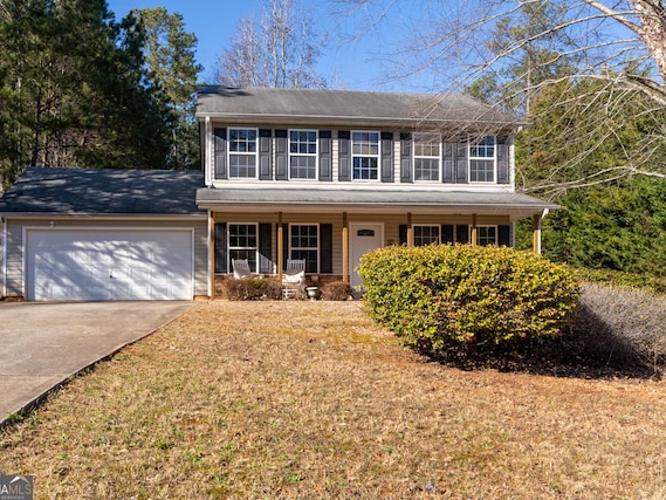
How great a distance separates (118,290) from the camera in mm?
15600

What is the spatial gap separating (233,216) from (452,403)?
11526 mm

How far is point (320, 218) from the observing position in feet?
54.2

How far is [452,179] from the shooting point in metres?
16.8

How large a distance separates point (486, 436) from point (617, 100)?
6492 mm

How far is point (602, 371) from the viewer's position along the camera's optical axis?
301 inches

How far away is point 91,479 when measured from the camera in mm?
3445

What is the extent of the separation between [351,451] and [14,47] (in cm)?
2169

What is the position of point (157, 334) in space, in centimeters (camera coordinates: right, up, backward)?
(-261, -125, -829)

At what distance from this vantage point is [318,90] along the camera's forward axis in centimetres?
1875

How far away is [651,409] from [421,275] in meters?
2.85

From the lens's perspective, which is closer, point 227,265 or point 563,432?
point 563,432

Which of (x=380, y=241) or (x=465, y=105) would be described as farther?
(x=380, y=241)

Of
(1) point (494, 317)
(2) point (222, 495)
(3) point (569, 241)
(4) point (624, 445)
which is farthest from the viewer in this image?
(3) point (569, 241)

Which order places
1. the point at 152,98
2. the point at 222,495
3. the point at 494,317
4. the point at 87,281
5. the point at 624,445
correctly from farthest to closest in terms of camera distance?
the point at 152,98 > the point at 87,281 > the point at 494,317 > the point at 624,445 > the point at 222,495

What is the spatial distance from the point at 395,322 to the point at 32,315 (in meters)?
6.99

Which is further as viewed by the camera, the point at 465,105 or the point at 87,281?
the point at 87,281

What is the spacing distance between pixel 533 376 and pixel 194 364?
427 centimetres

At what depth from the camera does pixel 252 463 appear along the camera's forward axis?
3801mm

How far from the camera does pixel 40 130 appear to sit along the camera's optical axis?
20574mm

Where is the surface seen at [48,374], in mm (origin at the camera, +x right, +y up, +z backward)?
(-2841, -1239, -5566)

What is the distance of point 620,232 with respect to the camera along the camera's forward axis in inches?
634

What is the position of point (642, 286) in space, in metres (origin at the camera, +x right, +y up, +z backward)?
(7.23, -0.85, -13.03)
